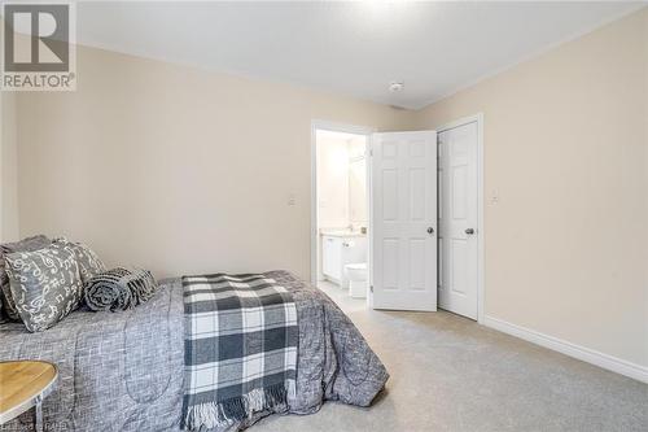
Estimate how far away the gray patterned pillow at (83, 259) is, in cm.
190.0
